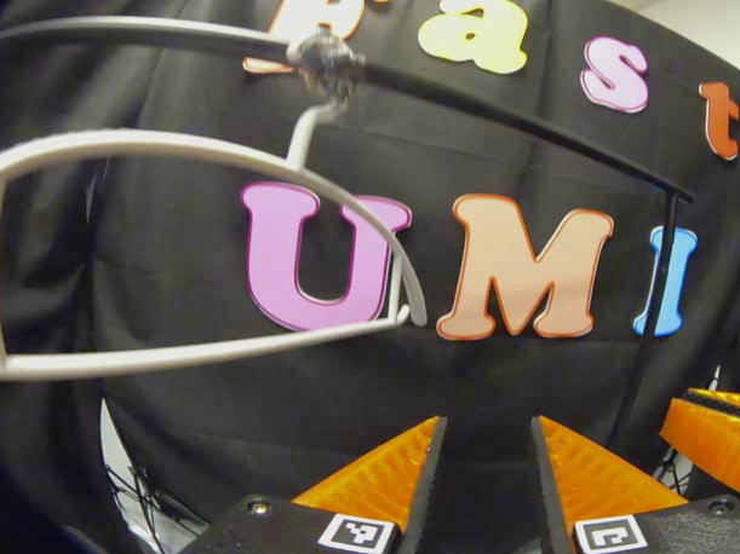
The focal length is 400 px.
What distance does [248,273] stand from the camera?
24.65 inches

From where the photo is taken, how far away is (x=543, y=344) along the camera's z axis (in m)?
0.63

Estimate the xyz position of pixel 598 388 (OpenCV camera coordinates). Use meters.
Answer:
(0.432, 0.267, 0.640)

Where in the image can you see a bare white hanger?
(120, 148)

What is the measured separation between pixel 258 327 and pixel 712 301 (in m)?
0.84

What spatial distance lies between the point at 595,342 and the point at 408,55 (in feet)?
2.26

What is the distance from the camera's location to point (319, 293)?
646mm

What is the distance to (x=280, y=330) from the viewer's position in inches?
25.48

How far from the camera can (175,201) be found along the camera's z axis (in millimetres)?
601

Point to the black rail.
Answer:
[494, 108]

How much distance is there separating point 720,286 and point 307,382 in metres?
0.80

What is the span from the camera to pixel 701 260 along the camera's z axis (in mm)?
549

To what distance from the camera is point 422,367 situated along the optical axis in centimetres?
63.0

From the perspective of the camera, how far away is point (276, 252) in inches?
24.37

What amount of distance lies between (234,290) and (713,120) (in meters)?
1.05

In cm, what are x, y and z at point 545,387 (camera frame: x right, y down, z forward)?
(31.2, 24.4, 64.3)
